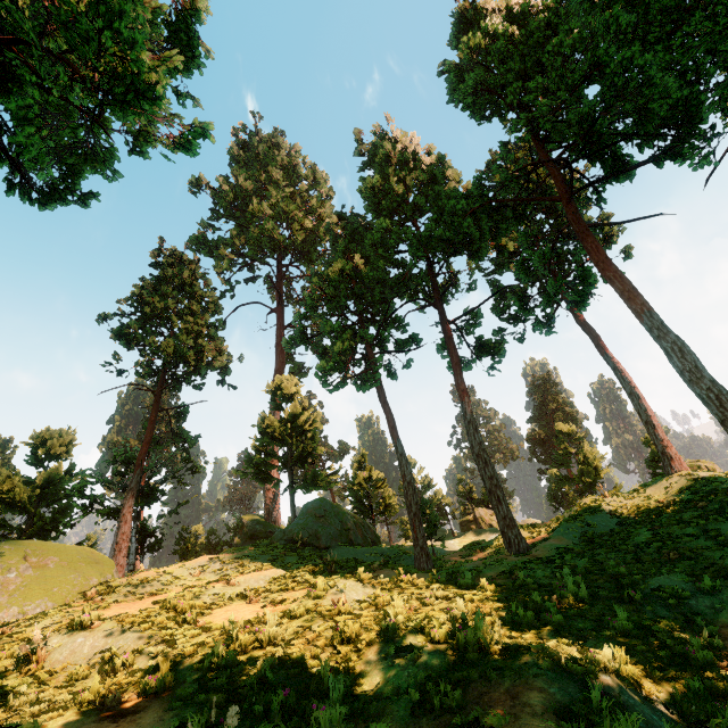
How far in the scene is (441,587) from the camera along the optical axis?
1041 centimetres

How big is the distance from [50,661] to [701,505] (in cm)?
2106

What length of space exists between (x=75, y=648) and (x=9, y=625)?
4582 millimetres

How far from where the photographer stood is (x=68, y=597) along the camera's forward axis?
14250 mm

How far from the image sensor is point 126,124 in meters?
17.2

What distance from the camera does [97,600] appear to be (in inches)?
504

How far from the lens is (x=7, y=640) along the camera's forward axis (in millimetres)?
9516

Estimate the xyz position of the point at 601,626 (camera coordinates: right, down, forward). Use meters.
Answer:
(5.02, 5.55, 7.70)

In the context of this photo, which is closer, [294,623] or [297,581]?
[294,623]

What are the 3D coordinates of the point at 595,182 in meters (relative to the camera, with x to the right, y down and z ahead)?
(10.27, -8.05, 16.16)

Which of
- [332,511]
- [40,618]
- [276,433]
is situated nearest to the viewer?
[40,618]

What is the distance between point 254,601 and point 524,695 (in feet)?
29.8

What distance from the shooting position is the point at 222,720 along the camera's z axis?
4.81 m

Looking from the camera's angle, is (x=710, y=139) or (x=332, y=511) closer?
(x=710, y=139)

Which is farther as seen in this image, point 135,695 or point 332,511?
point 332,511

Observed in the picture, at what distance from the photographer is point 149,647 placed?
8055mm

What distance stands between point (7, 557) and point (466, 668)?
787 inches

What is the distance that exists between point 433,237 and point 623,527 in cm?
1660

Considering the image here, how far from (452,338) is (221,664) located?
1861 centimetres

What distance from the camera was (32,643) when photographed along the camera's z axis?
9.22 metres

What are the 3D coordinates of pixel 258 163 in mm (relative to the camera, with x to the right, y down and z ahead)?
(-13794, -26320, 47719)

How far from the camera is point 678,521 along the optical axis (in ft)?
44.7

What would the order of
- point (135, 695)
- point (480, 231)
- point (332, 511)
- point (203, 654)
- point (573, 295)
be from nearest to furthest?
point (135, 695), point (203, 654), point (573, 295), point (480, 231), point (332, 511)
